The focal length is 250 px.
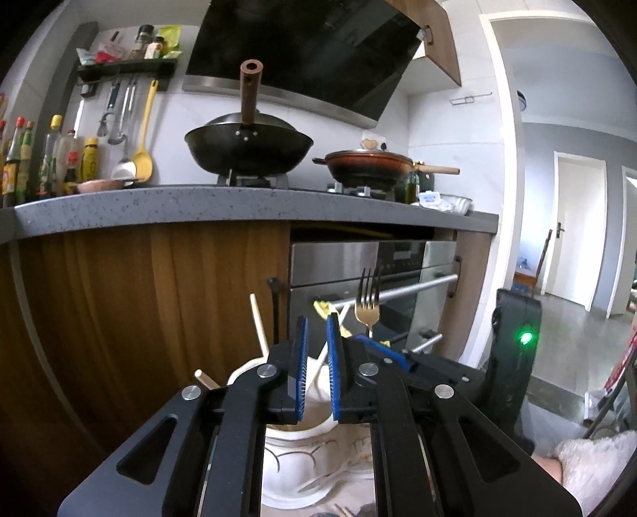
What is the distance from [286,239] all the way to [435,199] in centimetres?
70.9

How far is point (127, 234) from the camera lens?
250mm

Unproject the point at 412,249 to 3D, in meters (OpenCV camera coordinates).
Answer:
(0.234, -0.033, 0.583)

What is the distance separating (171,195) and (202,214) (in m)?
0.048

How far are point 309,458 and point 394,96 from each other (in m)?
1.593

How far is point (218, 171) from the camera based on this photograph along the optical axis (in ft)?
1.835

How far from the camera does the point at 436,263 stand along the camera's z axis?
671 mm

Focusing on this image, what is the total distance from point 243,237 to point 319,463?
11.92 inches

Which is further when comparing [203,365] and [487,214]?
[487,214]

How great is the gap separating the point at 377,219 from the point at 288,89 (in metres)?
0.721

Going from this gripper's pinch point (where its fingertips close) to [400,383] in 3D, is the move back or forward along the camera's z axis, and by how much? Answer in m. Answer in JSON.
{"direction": "back", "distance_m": 0.061}

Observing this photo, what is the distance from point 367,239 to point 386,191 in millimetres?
414

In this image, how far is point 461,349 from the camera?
1.055 m

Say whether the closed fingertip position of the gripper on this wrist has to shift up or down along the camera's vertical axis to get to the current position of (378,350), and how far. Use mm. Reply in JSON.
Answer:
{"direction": "down", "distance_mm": 40}

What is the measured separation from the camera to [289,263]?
406mm

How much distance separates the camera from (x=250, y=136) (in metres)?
0.464

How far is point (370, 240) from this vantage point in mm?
502

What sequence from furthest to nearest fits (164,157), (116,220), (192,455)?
(164,157)
(116,220)
(192,455)

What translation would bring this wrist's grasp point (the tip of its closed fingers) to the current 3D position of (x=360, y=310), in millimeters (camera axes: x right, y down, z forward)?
(44, 15, 121)

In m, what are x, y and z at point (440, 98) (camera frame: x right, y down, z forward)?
(0.692, -0.937, 1.037)

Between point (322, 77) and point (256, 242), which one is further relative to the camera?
point (322, 77)

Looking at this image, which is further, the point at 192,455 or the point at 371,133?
the point at 371,133

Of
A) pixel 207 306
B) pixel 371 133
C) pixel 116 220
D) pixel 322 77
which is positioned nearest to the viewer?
pixel 116 220

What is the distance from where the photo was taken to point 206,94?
67.7 cm

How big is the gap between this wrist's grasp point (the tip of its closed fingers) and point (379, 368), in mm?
57

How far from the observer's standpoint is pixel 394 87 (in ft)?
2.969

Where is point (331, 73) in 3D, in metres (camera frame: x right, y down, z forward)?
(0.052, -0.769, 0.779)
